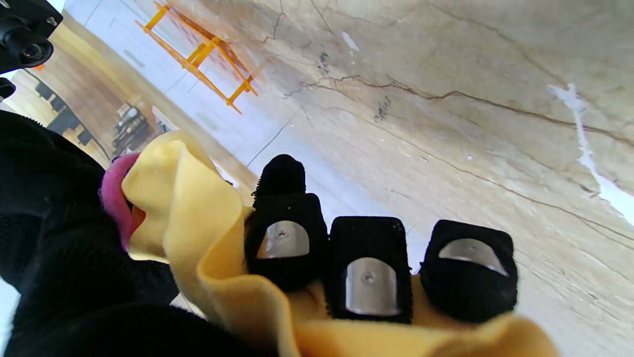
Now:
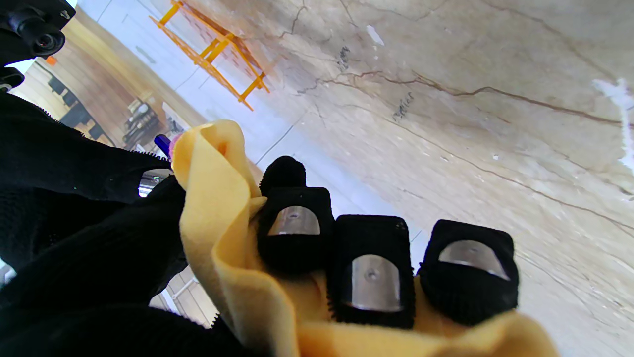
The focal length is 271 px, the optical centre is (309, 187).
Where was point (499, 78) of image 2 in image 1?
[464, 83]
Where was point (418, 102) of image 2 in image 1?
[395, 105]
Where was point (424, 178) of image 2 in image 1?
[408, 178]
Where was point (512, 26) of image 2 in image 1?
[470, 34]
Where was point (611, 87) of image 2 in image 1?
[563, 91]
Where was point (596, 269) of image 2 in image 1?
[570, 264]
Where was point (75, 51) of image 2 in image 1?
[62, 56]
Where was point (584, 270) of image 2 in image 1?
[560, 265]
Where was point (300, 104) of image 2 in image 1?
[288, 107]
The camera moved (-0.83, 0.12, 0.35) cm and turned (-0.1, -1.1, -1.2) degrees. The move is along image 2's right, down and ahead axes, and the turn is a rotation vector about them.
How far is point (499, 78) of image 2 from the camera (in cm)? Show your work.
Match in image 1: (464, 83)
Lens distortion: small
Without the rotation = (464, 83) rotated by (0.1, 1.1, 1.2) degrees = (473, 85)
Parallax in x = 473 − 499 = -26 px
Pixels from centre = 473 − 309 = 164 px
Depth = (focal length × move right − pixels from centre × move ahead) ÷ parallax = (271 × (-0.83) − 164 × 0.35) ÷ (-26) = (-224.93 − 57.4) ÷ (-26) = -282.33 ÷ (-26) = 10.9 cm
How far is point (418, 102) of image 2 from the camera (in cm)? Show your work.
Match in image 1: (395, 105)
Lens distortion: small
Without the rotation = (395, 105) rotated by (0.1, 1.1, 1.2) degrees = (403, 106)
Parallax in x = 403 − 418 = -15 px
Pixels from centre = 403 − 309 = 94 px
Depth = (focal length × move right − pixels from centre × move ahead) ÷ parallax = (271 × (-0.83) − 94 × 0.35) ÷ (-15) = (-224.93 − 32.9) ÷ (-15) = -257.83 ÷ (-15) = 17.2 cm
